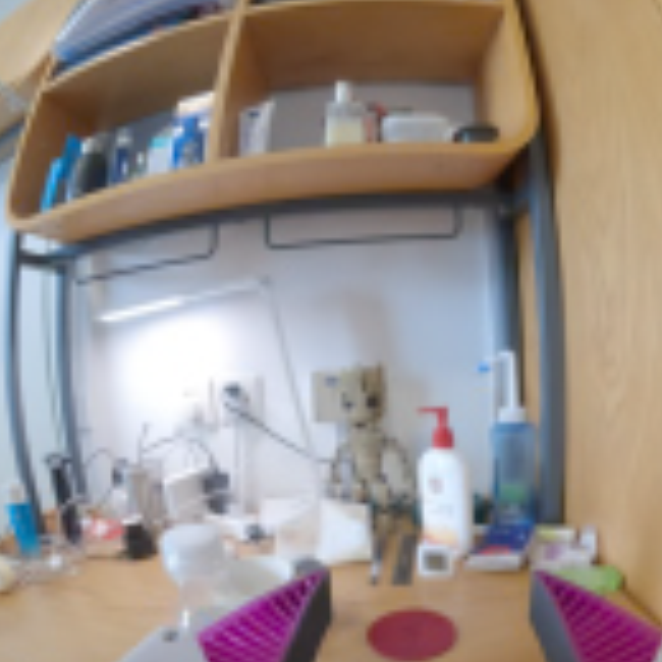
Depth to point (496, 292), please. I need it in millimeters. 741
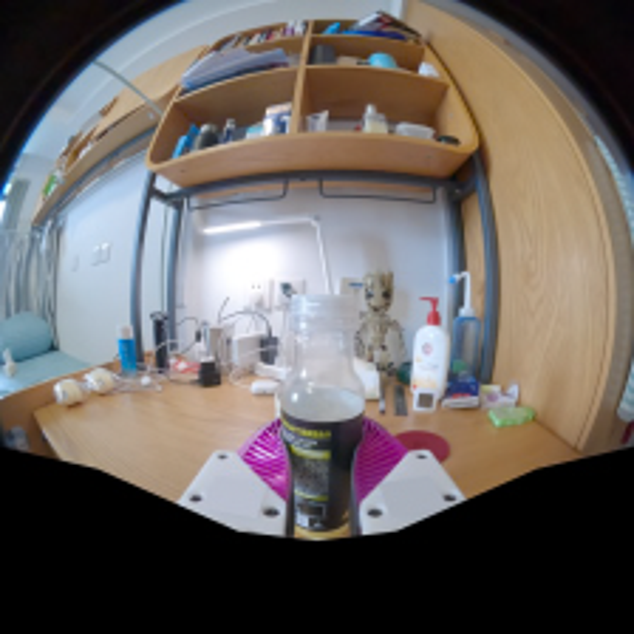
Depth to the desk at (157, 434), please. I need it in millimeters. 273
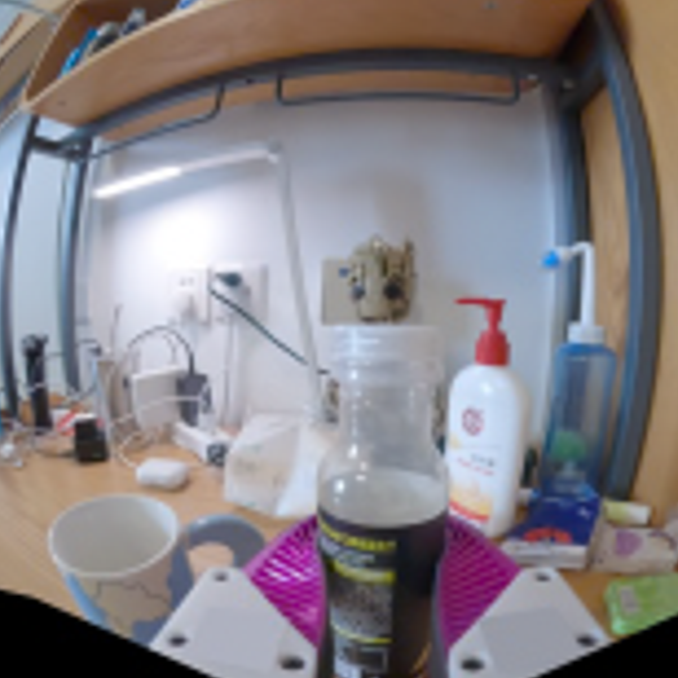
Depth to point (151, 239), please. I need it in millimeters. 598
